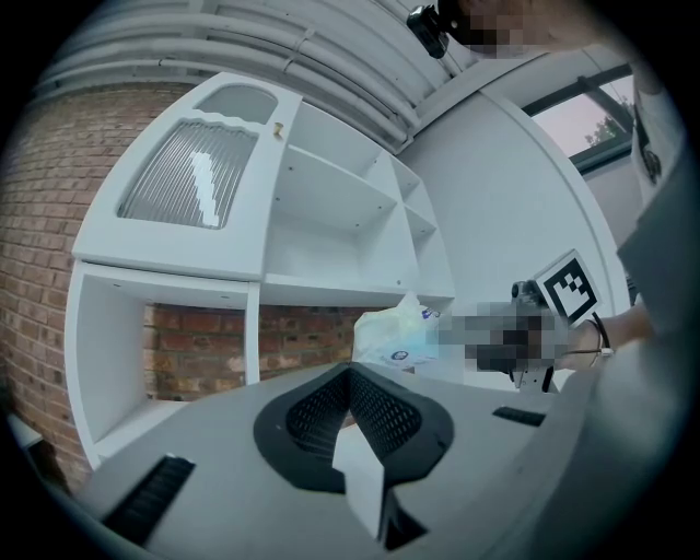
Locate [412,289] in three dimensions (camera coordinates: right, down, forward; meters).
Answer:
(0.178, 0.024, 0.453)

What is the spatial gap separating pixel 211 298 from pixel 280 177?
34.7 cm

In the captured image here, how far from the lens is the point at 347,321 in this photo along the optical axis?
2.152 feet

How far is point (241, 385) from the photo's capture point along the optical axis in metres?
0.375

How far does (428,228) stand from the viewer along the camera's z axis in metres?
0.676

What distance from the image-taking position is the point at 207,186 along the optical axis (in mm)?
183

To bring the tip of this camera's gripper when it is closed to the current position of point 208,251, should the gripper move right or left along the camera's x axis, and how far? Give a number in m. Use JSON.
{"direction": "left", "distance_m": 0.186}

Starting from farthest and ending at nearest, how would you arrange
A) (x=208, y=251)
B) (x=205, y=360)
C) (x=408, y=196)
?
(x=408, y=196), (x=205, y=360), (x=208, y=251)

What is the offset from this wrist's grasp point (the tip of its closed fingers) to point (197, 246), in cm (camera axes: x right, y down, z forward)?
(-19.8, -9.6, 5.0)

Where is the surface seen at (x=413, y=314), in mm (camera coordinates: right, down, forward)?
(82, 44, 203)

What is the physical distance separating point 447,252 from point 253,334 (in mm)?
1114

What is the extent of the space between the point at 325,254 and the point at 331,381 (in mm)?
526

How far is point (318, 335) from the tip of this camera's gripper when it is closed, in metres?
0.494

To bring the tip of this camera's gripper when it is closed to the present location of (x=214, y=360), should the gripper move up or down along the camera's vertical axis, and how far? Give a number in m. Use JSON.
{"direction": "down", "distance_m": 0.167}

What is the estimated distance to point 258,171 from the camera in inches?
9.03

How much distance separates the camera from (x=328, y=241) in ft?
1.978

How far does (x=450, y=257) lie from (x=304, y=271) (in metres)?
0.903

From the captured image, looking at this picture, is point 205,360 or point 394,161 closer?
point 205,360

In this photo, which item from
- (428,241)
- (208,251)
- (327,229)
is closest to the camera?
(208,251)

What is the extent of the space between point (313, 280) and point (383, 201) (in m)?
0.396

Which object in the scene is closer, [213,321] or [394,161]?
[213,321]

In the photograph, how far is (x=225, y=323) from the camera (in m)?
0.398

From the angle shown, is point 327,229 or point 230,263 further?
point 327,229

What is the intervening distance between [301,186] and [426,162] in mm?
1226

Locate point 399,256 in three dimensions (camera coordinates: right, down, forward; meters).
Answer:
(0.154, -0.076, 0.501)

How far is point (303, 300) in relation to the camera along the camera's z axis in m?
0.390

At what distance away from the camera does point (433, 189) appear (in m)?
1.057
